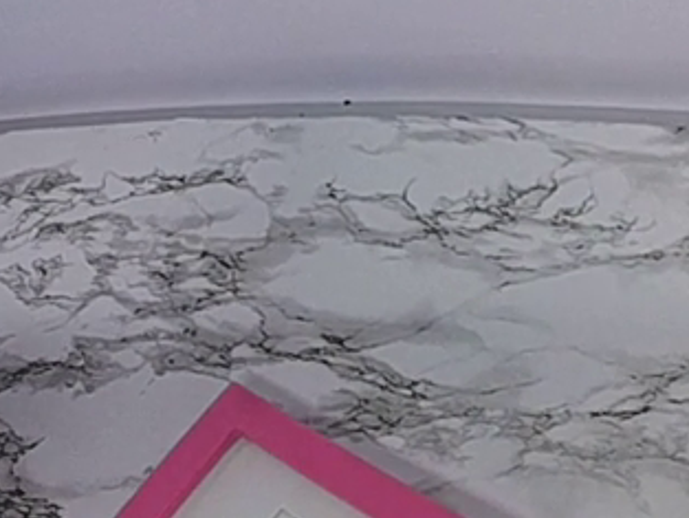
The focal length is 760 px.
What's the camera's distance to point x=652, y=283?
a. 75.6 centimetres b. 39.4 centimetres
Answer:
b
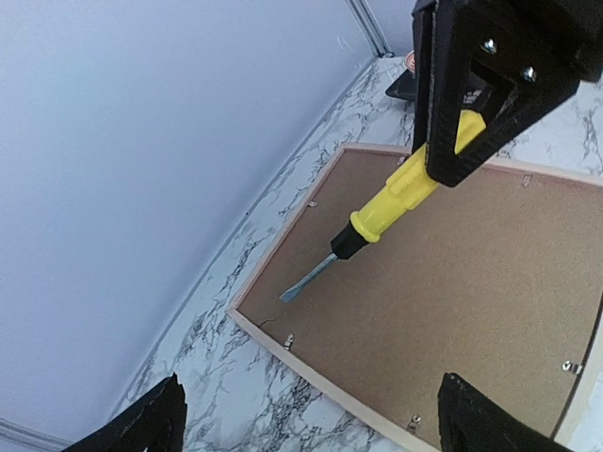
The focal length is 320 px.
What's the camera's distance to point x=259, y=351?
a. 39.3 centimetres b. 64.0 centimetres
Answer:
a
